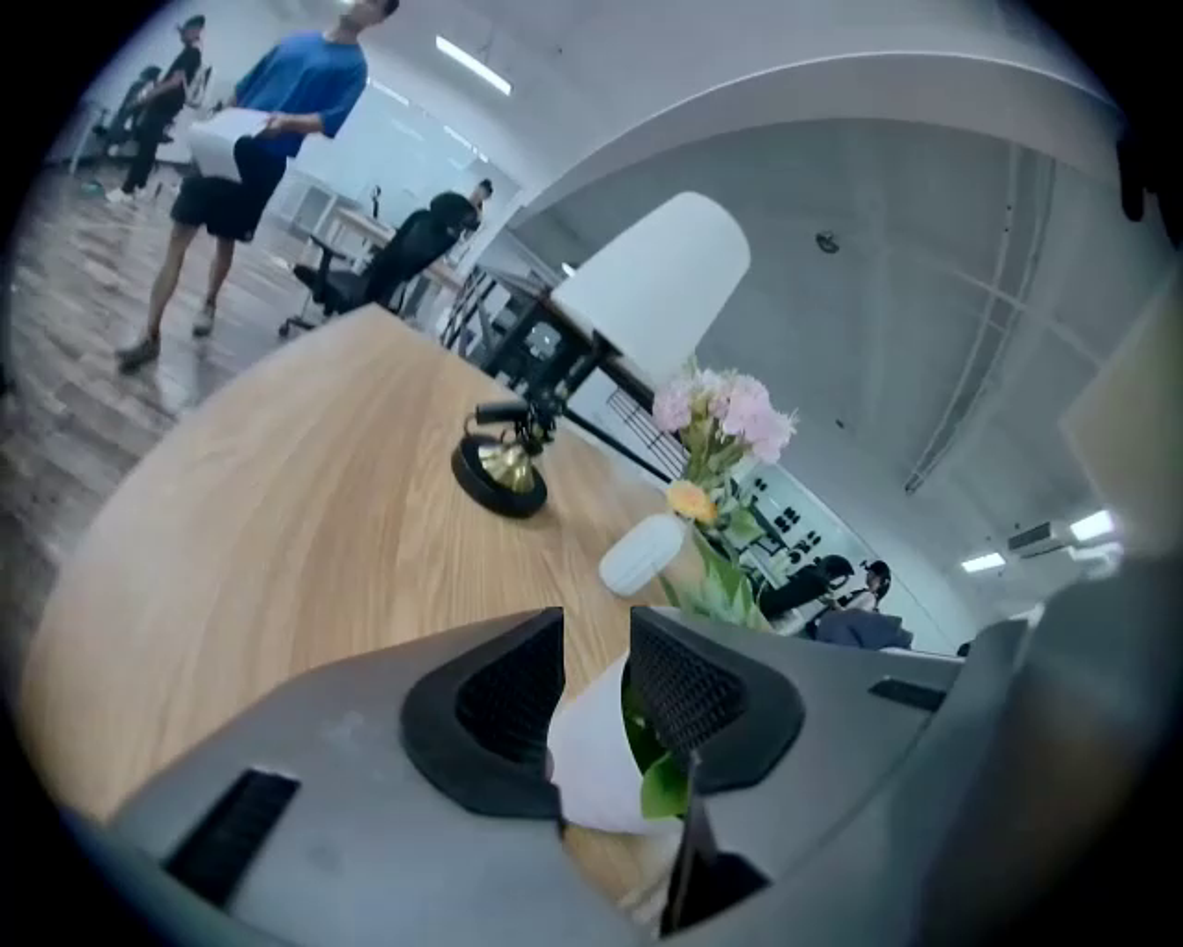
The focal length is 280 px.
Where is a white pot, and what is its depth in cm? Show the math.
Position in the image: (655, 541)
Opposite edges: (626, 534), (660, 568)
Span in pixels = sqrt((660 - 626)^2 + (568 - 534)^2) = 48 px
True span ≈ 5.8 cm
Distance = focal length * true span / span in pixels = 280 * 5.8 / 48 = 33.8 cm
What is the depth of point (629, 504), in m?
0.661
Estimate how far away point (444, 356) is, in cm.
51.9
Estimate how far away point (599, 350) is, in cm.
27.9
